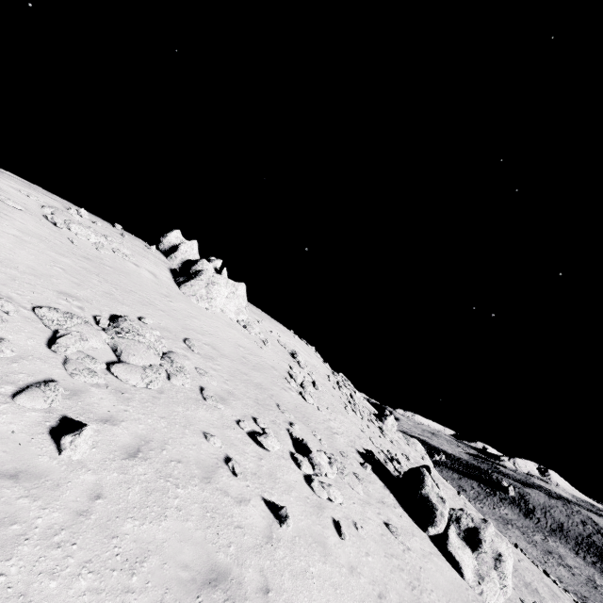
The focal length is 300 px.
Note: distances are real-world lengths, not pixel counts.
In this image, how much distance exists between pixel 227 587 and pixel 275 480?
426 cm

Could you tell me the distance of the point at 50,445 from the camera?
20.4ft

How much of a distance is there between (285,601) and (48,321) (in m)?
9.89

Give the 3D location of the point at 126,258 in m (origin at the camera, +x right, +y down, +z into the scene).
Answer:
(-11.08, -2.72, 19.11)

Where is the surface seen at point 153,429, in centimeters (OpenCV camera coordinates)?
(-418, 359, 848)

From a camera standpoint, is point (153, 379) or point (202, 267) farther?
point (202, 267)

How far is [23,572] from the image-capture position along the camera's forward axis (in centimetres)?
438

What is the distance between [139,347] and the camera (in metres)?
10.9

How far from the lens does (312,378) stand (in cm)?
2711

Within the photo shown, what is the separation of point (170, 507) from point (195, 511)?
670mm

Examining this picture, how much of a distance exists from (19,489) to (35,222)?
578 inches

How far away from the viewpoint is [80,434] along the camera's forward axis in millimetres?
6379

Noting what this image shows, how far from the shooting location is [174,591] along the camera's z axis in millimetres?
5457

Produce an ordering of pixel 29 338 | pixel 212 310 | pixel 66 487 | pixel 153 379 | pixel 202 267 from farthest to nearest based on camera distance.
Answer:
pixel 202 267
pixel 212 310
pixel 153 379
pixel 29 338
pixel 66 487

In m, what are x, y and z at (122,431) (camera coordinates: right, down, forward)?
(-4.60, 3.32, 7.73)

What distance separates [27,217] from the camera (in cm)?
1498

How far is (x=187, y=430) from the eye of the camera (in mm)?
9430

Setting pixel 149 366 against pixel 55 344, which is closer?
pixel 55 344

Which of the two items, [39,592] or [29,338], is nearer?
[39,592]

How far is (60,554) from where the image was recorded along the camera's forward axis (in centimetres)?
483

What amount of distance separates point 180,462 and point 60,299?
746 centimetres

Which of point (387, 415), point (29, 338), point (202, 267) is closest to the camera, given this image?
point (29, 338)

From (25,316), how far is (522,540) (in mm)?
100900
